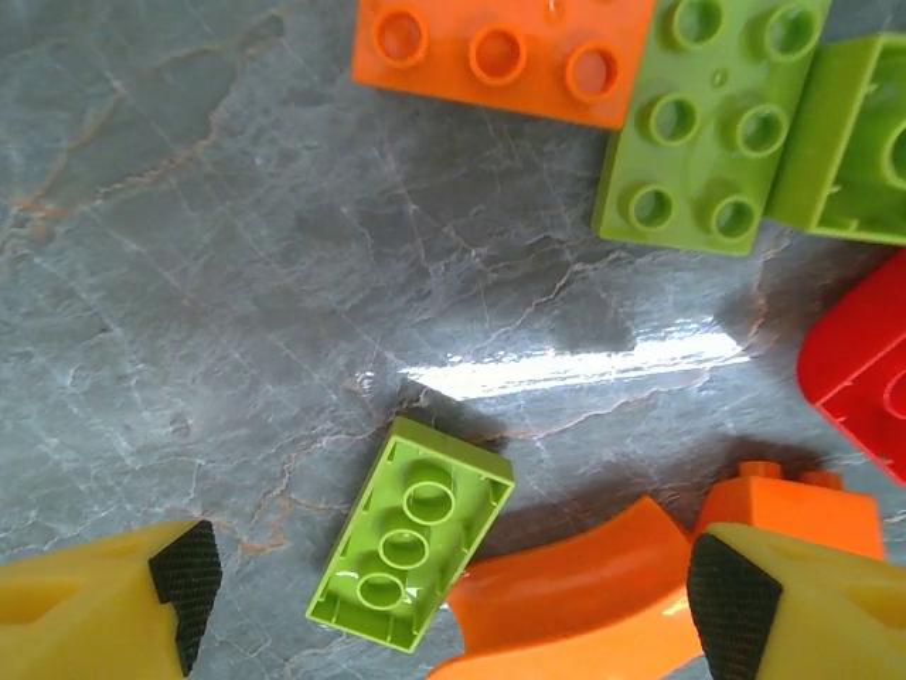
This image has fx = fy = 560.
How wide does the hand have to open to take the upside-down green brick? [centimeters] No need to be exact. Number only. 3
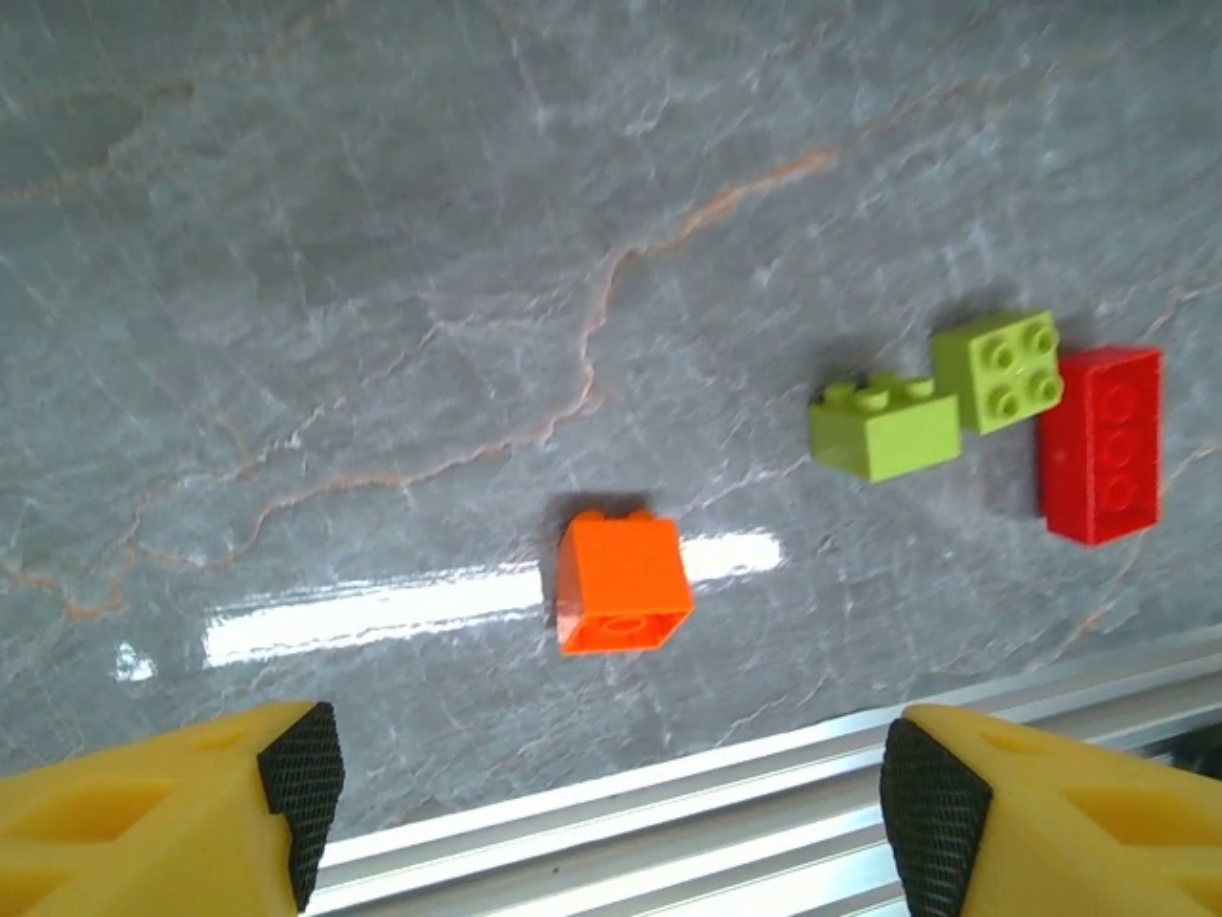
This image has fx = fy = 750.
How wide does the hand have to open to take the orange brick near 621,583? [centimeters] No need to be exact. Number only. 4
